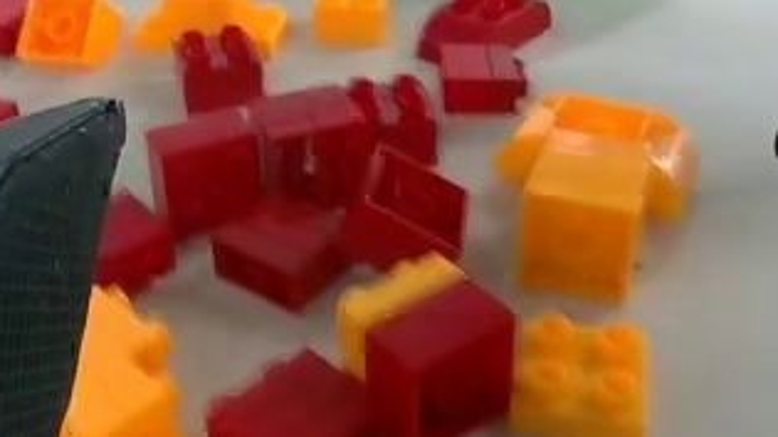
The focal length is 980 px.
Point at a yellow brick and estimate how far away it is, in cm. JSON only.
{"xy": [586, 386], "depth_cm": 23.6}
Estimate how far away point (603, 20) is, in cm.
47.2
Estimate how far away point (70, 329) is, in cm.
8.5
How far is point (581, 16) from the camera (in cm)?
47.9
